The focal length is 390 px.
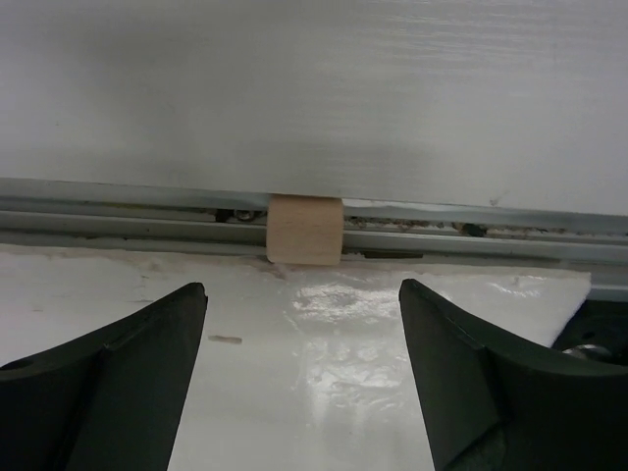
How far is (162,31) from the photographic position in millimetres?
116

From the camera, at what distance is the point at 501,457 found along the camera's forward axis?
72 mm

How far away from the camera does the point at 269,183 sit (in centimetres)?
14.8

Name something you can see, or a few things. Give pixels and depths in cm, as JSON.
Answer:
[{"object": "pale beige short cylinder", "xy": [305, 229], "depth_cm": 15.0}, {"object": "metal rail", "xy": [471, 221], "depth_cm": 15.9}]

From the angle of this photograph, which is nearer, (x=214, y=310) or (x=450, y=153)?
(x=450, y=153)

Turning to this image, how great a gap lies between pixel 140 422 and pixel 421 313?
8.2cm

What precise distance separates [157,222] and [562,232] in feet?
0.559

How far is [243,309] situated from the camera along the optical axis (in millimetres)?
188

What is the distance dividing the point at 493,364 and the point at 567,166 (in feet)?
0.345

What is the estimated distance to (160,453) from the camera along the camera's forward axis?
0.345 feet

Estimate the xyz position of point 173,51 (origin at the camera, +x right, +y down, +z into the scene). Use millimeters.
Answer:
(-44, -58, 119)

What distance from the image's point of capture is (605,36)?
115mm

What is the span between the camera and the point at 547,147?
0.137 m

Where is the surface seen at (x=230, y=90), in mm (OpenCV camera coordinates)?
(-28, -48, 127)

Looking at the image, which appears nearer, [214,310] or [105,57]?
[105,57]

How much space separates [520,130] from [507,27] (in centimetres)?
3.5

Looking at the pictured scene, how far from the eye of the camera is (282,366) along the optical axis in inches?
8.60

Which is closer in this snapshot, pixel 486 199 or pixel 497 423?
pixel 497 423
